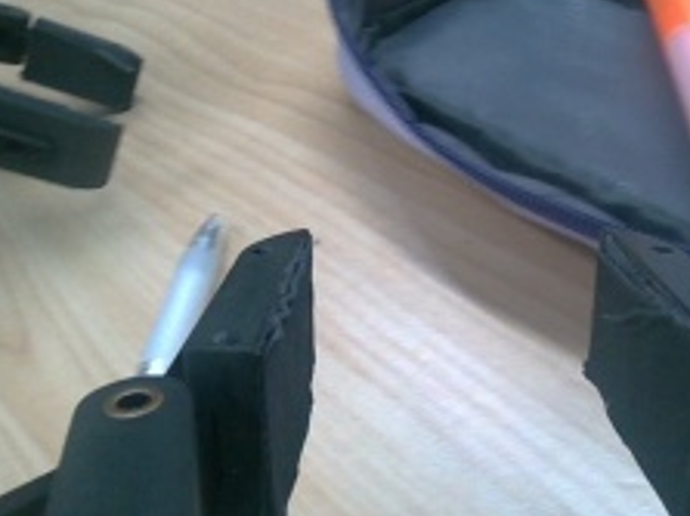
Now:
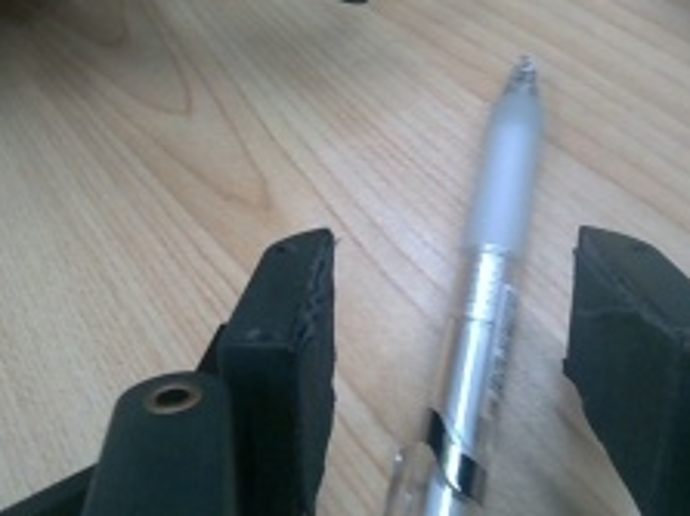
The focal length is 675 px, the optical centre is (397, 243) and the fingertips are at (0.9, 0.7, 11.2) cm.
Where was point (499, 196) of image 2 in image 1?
[169, 324]
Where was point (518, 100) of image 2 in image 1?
[197, 251]
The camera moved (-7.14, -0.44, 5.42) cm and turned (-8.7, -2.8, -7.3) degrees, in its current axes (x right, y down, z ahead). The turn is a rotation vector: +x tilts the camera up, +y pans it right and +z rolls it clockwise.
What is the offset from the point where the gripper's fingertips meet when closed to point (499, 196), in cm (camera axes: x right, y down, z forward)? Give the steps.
Same point in image 1: (169, 324)
Lens distortion: small
Without the rotation = (169, 324) rotated by (8.7, 2.8, 7.3) degrees = (204, 194)
Shift in x = 204 - 499 = -295 px
Pixels from centre = 204 - 397 = -193 px
Depth = (focal length * move right - pixels from centre * move ahead) / shift = (675 * (-7.14) - (-193) * 5.42) / (-295) = (-4819.5 - (-1046.06)) / (-295) = -3773.44 / (-295) = 12.8 cm
Right of the camera = (x - centre x) * depth / focal length = (499 - 397) * 12.8 / 675 = 1.9 cm
Down from the camera = (y - centre y) * depth / focal length = (196 - 243) * 12.8 / 675 = -0.9 cm
Offset = (right, down, depth) - fingertips = (1.9, -0.9, 12.8) - (0.9, 0.7, 11.2) = (1.0, -1.6, 1.6) cm
Between the fingers? no
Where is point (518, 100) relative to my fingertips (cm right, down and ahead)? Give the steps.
Same point in image 1: (197, 251)
Lens distortion: small
Without the rotation = (197, 251) rotated by (8.7, 2.8, 7.3) degrees = (237, 125)
Shift in x = 237 - 518 = -281 px
Pixels from centre = 237 - 397 = -160 px
Depth = (focal length * move right - pixels from centre * move ahead) / shift = (675 * (-7.14) - (-160) * 5.42) / (-281) = (-4819.5 - (-867.2)) / (-281) = -3952.3 / (-281) = 14.1 cm
Right of the camera = (x - centre x) * depth / focal length = (518 - 397) * 14.1 / 675 = 2.5 cm
Down from the camera = (y - centre y) * depth / focal length = (100 - 243) * 14.1 / 675 = -3.0 cm
Offset = (right, down, depth) - fingertips = (2.5, -3.0, 14.1) - (0.9, 0.7, 11.2) = (1.6, -3.7, 2.9) cm
Between the fingers? no
